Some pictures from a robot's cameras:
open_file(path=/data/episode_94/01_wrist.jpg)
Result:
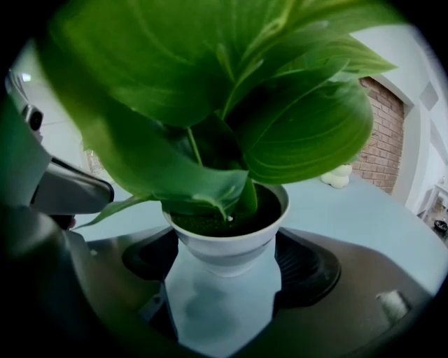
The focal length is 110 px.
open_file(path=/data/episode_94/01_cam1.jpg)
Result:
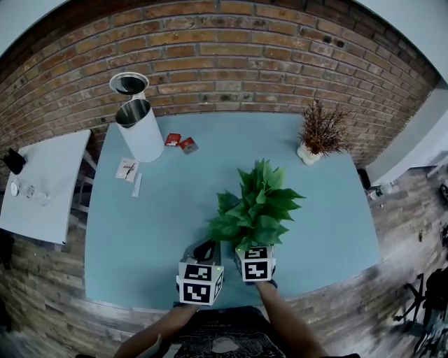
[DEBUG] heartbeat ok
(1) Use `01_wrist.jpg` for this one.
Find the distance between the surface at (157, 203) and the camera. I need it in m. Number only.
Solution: 0.236
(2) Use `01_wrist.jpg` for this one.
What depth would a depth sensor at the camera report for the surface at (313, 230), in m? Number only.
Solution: 0.136
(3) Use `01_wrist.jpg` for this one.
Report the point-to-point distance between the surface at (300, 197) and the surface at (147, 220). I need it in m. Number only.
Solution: 0.351
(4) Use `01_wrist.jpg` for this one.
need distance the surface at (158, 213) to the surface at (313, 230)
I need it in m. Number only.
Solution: 0.298
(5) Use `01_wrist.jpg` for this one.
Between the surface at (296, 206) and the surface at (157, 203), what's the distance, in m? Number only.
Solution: 0.325
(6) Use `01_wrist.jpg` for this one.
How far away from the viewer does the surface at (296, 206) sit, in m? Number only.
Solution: 0.199
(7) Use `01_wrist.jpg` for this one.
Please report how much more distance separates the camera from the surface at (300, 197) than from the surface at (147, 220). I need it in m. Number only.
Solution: 0.050
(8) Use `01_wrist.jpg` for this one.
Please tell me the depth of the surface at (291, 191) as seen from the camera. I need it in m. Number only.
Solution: 0.261
